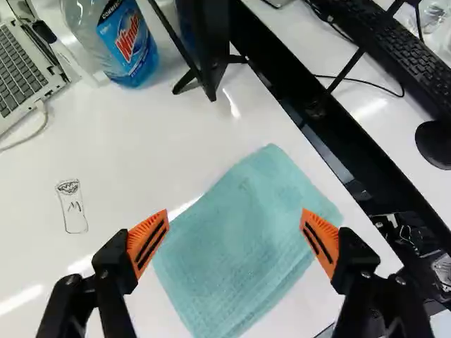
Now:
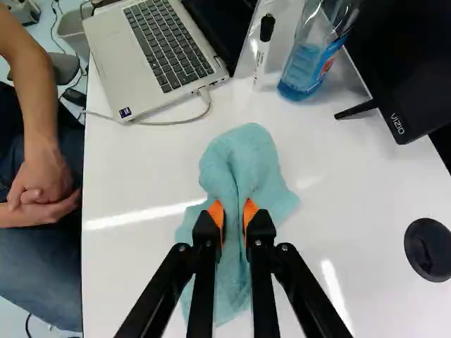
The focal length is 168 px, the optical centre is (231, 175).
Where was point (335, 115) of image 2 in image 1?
[173, 90]
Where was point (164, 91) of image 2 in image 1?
[4, 116]
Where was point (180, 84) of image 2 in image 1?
[18, 104]
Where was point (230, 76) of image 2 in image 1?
[67, 81]
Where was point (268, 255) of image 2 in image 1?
on the gripper
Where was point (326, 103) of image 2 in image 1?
[165, 81]
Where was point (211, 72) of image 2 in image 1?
[46, 83]
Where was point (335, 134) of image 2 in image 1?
[175, 108]
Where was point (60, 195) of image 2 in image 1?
out of view
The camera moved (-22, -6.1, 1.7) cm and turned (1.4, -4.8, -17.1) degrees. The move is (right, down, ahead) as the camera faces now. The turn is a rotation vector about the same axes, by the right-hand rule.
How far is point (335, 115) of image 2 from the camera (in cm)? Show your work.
Match in image 1: (173, 90)
Lens distortion: small
Corrected for the turn = (173, 90) rotated by (-1.4, 4.8, 17.1) degrees = (215, 86)
Disparity in x = 215 - 335 = -120 px
Pixels from centre = 215 - 231 = -16 px
Depth = (focal length · move right - pixels from centre · move ahead) / disparity = (168 · (-22) - (-16) · 1.7) / (-120) = (-3696 - (-27.2)) / (-120) = -3668.8 / (-120) = 30.6 cm
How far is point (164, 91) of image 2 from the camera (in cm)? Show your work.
Match in image 1: (4, 116)
Lens distortion: too large to triangulate
Depth ≈ 30.4 cm
